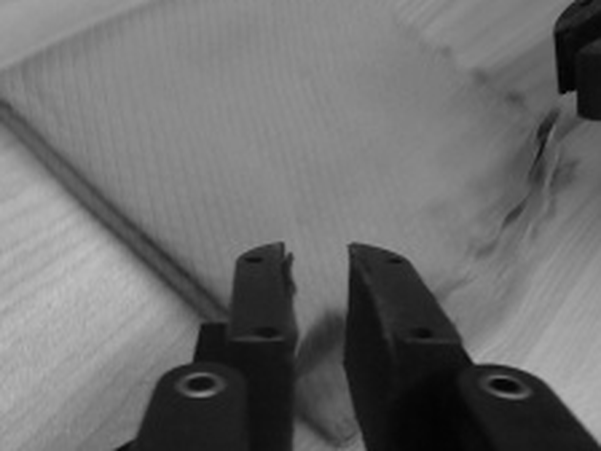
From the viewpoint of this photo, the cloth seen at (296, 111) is 174 millimetres away.
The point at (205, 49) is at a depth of 176 millimetres.
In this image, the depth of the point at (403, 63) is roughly 201 millimetres.
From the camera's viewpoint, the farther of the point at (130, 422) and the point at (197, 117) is the point at (197, 117).
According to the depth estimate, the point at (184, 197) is 148 millimetres from the camera.
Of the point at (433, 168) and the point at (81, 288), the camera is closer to the point at (81, 288).
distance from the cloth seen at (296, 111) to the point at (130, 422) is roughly 100 millimetres
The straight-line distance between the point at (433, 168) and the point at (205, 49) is 77 millimetres.
